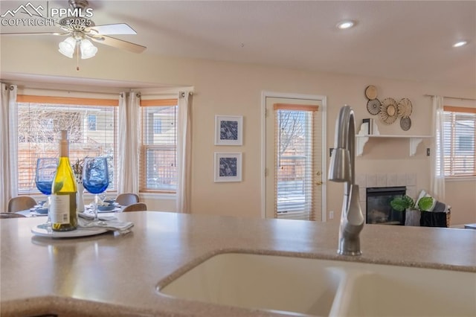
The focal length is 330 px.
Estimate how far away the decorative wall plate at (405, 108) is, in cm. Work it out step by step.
Endpoints: (405, 98), (405, 117)
Actual size ≈ 30.7 cm
Apparent size = 117 - 98 = 19 px
Distance = focal length · actual size / apparent size = 330 · 30.7 / 19 = 533.2 cm
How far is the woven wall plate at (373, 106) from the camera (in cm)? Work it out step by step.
Endpoints: (374, 98), (374, 115)
Actual size ≈ 25.5 cm
Apparent size = 115 - 98 = 17 px
Distance = focal length · actual size / apparent size = 330 · 25.5 / 17 = 495.0 cm
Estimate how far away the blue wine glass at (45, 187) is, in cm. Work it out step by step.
Endpoints: (56, 158), (47, 225)
Actual size ≈ 34.7 cm
Apparent size = √((56 - 47)² + (225 - 158)²) = 68 px
Distance = focal length · actual size / apparent size = 330 · 34.7 / 68 = 168.4 cm
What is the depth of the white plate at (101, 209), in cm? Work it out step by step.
Endpoints: (86, 209), (121, 208)
Actual size ≈ 34.0 cm
Apparent size = √((121 - 86)² + (209 - 208)²) = 35 px
Distance = focal length · actual size / apparent size = 330 · 34.0 / 35 = 320.6 cm
